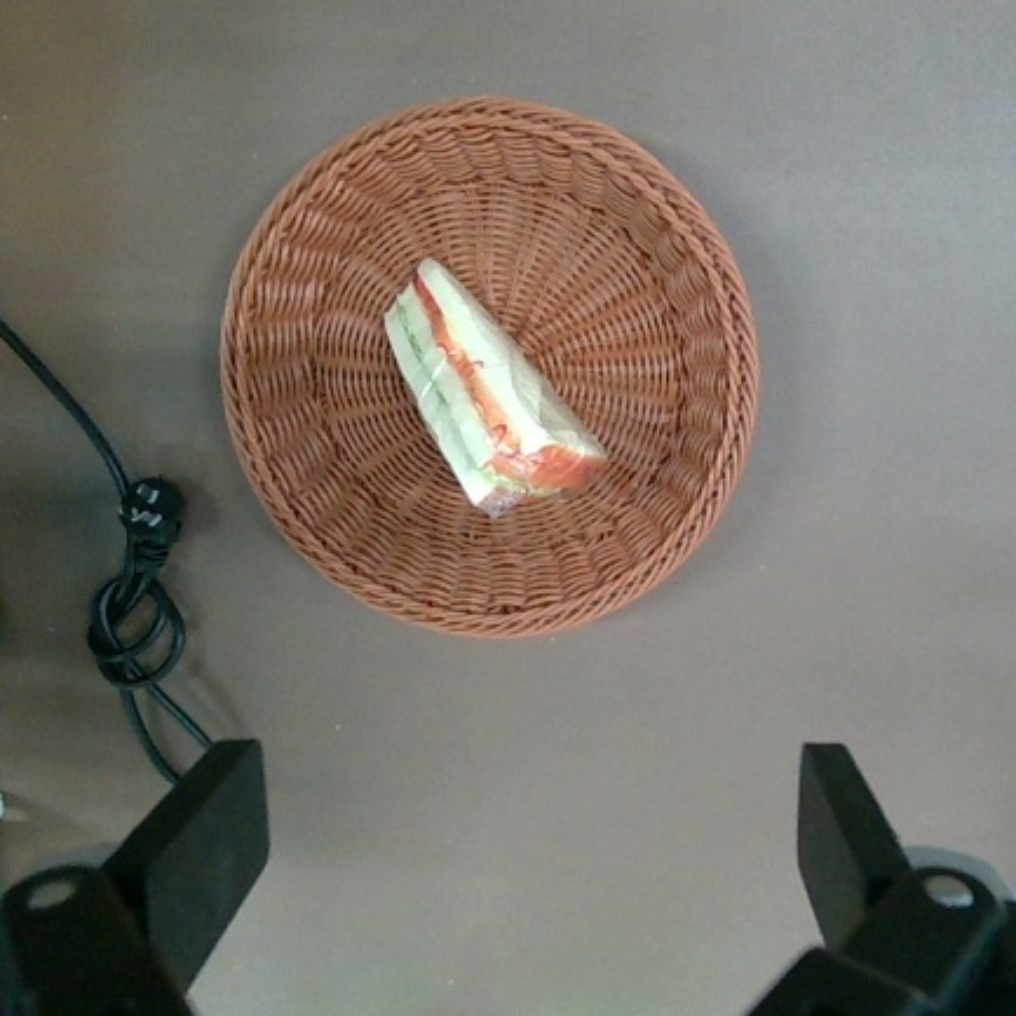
Query: how far and which way, in camera directions (left/right, up/down, forward/back), is the round reddish-brown wicker basket at <674, 524> from the pale triangular sandwich wedge at <489, 385>?
A: 96 mm left / 72 mm down / 66 mm forward
B: 96 mm right / 72 mm up / 66 mm forward
C: 96 mm left / 72 mm up / 66 mm forward
D: 96 mm right / 72 mm down / 66 mm forward
Result: D
Query: Is the round reddish-brown wicker basket at <674, 524> less than 700 mm in width?
A: No
B: Yes
Result: B
